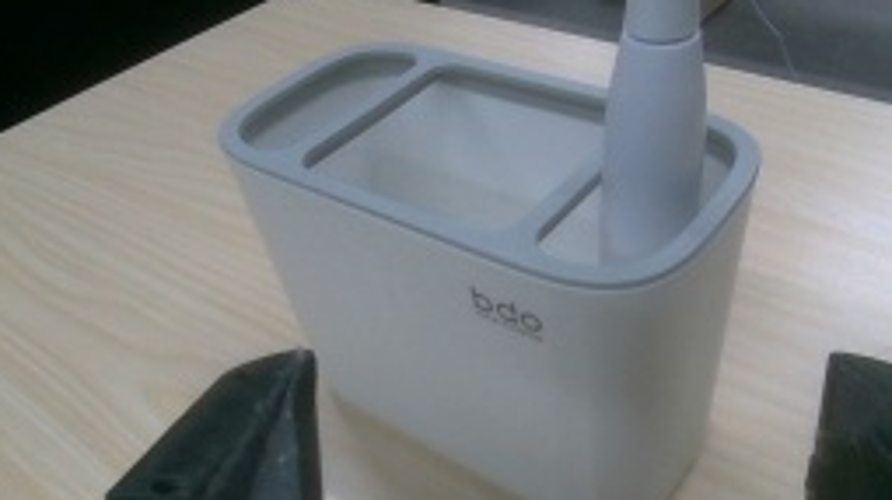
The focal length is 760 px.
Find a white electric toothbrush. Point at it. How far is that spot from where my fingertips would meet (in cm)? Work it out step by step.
Where the fingertips would meet: at (555, 390), depth: about 11.2 cm
White electric toothbrush: at (659, 92), depth: about 16.1 cm
Ahead = object depth - fingertip depth = 16.1 - 11.2 = 4.9 cm
Right of the fingertips: about 2.6 cm
Down from the fingertips: about -6.0 cm
Distance = sqrt(ahead^2 + right^2 + down^2) = sqrt(4.9^2 + 2.6^2 + (-6.0)^2) = 8.2 cm
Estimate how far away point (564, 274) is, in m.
0.165
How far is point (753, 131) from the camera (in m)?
0.405
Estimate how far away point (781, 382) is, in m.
0.284
